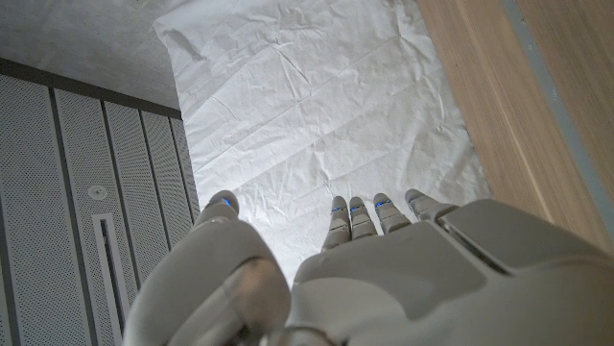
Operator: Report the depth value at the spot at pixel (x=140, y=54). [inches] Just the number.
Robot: 44.6
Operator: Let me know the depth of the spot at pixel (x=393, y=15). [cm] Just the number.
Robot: 51.1
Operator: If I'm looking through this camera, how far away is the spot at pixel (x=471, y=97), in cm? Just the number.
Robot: 39.0
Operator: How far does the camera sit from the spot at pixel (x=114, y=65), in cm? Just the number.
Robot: 114.2
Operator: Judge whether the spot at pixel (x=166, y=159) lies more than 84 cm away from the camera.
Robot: Yes
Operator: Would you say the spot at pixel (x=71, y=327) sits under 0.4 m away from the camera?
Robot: No
